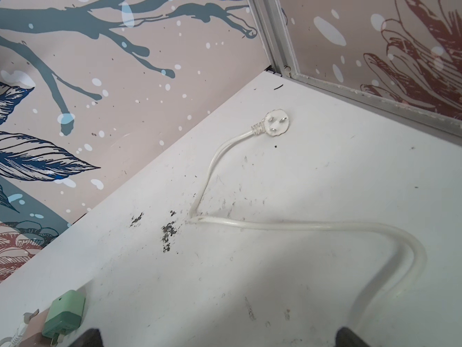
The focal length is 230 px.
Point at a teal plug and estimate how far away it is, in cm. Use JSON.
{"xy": [65, 315], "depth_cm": 29.8}
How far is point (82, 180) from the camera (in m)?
0.50
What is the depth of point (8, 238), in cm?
51.6
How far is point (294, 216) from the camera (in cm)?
23.8
